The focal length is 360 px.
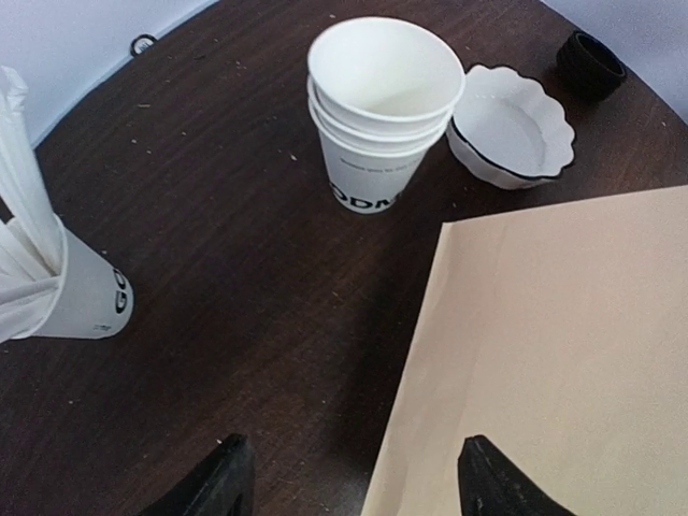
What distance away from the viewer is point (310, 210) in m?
0.304

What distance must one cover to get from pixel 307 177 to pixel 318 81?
0.481ft

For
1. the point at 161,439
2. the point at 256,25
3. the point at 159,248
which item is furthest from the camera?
the point at 256,25

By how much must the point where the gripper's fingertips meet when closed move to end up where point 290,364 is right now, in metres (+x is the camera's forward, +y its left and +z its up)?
(0.176, 0.049, -0.020)

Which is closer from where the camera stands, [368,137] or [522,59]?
[368,137]

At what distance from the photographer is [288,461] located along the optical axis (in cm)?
24.8

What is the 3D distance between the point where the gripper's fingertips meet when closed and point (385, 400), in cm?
18.0

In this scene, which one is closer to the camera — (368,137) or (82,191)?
(368,137)

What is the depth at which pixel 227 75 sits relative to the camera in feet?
1.127

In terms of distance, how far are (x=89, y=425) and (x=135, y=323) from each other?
0.107m

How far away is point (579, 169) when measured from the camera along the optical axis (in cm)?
33.6

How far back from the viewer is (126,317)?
263 millimetres

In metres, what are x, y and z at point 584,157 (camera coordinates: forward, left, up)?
(0.342, -0.263, 0.127)

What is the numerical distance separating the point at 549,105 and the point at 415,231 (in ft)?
0.674

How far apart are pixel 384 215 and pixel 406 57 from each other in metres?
0.139

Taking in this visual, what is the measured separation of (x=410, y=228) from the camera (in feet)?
0.998

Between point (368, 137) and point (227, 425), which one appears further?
point (227, 425)

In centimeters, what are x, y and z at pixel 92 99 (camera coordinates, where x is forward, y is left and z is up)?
(33.3, 32.2, 21.0)

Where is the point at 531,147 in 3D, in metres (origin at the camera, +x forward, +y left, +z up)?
(0.327, -0.183, 0.125)

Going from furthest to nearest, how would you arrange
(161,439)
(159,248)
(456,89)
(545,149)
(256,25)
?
(256,25) → (545,149) → (159,248) → (161,439) → (456,89)

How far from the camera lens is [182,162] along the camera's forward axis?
0.312 metres

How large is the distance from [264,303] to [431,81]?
7.96 inches

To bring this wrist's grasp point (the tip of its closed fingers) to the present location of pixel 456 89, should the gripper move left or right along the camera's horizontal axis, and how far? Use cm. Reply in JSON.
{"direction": "right", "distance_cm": 5.5}

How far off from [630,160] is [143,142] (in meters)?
0.566

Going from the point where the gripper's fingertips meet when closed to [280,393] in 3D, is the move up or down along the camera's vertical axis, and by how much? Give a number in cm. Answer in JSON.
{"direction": "down", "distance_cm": 4.2}

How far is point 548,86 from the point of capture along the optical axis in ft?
1.209

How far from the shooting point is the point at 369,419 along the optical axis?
26.1cm
